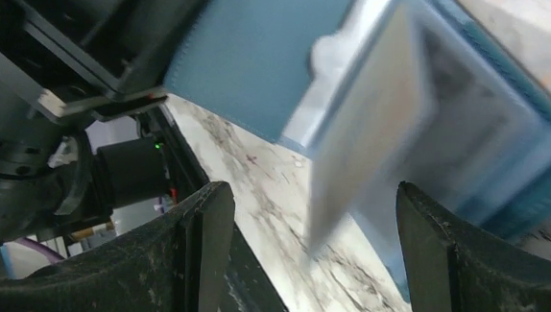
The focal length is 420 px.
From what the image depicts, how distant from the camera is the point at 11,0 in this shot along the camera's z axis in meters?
0.172

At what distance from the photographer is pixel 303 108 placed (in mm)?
187

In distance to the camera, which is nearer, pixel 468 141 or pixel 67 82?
pixel 468 141

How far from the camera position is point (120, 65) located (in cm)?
17.6

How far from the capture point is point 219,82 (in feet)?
0.617

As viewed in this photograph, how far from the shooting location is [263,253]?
12.06 inches

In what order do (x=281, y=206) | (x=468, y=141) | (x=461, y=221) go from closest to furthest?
(x=461, y=221)
(x=468, y=141)
(x=281, y=206)

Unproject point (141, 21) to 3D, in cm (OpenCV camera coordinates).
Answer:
(-5.4, -5.5, 17.6)

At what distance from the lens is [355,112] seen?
0.166 meters

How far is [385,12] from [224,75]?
0.075m

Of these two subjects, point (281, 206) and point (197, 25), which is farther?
point (281, 206)

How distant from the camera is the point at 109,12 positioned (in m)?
0.170

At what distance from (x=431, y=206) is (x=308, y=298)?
0.559ft

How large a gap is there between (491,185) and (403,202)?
0.027 meters

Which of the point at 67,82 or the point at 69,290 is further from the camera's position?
the point at 67,82

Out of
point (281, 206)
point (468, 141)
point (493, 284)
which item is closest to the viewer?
point (493, 284)

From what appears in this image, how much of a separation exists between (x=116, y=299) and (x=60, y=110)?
0.108 meters

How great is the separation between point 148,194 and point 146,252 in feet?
1.143

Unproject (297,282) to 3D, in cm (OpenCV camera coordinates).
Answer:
(1.5, 8.1, 27.1)

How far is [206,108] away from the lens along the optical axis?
0.641 feet

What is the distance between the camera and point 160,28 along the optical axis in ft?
0.574

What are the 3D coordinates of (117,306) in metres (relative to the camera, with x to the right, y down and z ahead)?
(-0.026, 0.025, 0.074)

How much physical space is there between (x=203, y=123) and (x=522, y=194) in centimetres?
27.2
